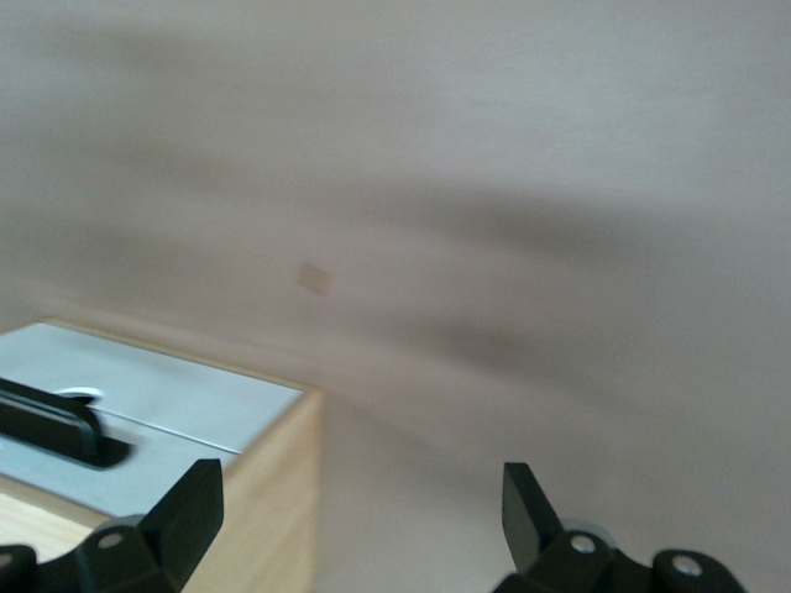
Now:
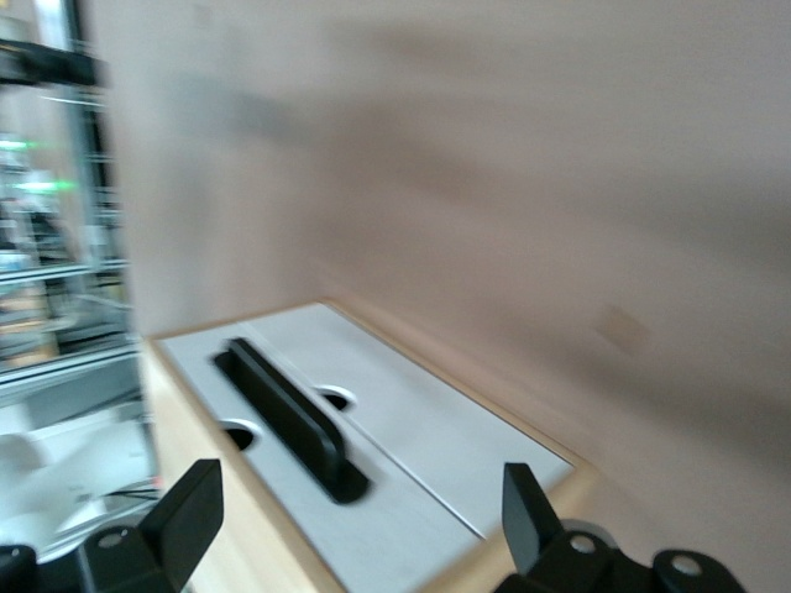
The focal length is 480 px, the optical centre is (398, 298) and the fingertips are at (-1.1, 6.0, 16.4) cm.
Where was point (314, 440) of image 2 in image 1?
[65, 427]
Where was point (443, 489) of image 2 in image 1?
[201, 433]
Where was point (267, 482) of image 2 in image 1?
[19, 478]
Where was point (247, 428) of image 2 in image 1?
out of view
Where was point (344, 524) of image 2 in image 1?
[111, 481]
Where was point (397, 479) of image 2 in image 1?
[157, 438]
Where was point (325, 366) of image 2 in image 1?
[61, 374]
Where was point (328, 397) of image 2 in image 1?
[71, 399]
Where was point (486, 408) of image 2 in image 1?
[226, 370]
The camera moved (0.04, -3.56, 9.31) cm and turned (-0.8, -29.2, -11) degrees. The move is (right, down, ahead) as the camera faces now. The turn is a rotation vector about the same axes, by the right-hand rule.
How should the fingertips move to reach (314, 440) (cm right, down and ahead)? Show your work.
In image 1: (65, 427)
Lens distortion: small
Corrected for the turn = (65, 427) rotated by (0.8, 29.2, 11) degrees = (337, 364)
Shift in y = 364 - 440 = -76 px
Pixels from centre = 364 - 298 = 66 px
Depth = (focal length * move down - pixels from centre * move ahead) / shift = (480 * (-3.56) - 66 * 9.31) / (-76) = (-1708.8 - 614.46) / (-76) = -2323.26 / (-76) = 30.6 cm
Right of the camera = (x - centre x) * depth / focal length = (314 - 398) * 30.6 / 480 = -5.4 cm
Down from the camera = (y - centre y) * depth / focal length = (440 - 298) * 30.6 / 480 = 9.1 cm
From the fingertips = (right, down, depth) - fingertips = (-5.4, 9.1, 30.6) - (-1.1, 6.0, 16.4) = (-4.3, 3.1, 14.2) cm
Between the fingers? no
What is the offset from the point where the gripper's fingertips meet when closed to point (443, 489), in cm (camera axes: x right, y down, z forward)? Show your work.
In image 1: (201, 433)
Lens distortion: small
Corrected for the turn = (201, 433) rotated by (0.8, 29.2, 11) degrees = (435, 401)
Shift in y = 401 - 489 = -88 px
Pixels from centre = 401 - 298 = 103 px
Depth = (focal length * move down - pixels from centre * move ahead) / shift = (480 * (-3.56) - 103 * 9.31) / (-88) = (-1708.8 - 958.93) / (-88) = -2667.73 / (-88) = 30.3 cm
Right of the camera = (x - centre x) * depth / focal length = (443 - 398) * 30.3 / 480 = 2.8 cm
Down from the camera = (y - centre y) * depth / focal length = (489 - 298) * 30.3 / 480 = 12.1 cm
From the fingertips = (right, down, depth) - fingertips = (2.8, 12.1, 30.3) - (-1.1, 6.0, 16.4) = (3.9, 6.1, 13.9) cm
Between the fingers? no
